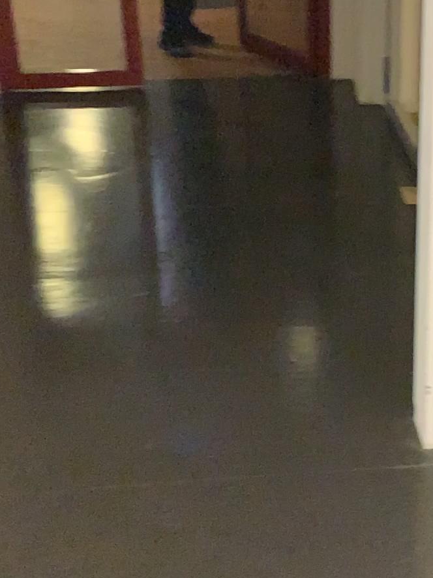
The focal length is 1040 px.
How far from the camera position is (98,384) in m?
2.89

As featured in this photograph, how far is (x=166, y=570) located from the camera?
85.2 inches

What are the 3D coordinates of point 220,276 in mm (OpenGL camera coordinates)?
(14, 41, -3512)

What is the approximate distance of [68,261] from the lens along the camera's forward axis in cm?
369

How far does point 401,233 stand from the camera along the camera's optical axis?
12.4ft

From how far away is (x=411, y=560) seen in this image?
7.00 ft

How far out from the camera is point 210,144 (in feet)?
15.9

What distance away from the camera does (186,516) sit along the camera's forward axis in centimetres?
232

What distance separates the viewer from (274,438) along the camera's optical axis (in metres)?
2.58

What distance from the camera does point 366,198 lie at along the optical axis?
13.5ft
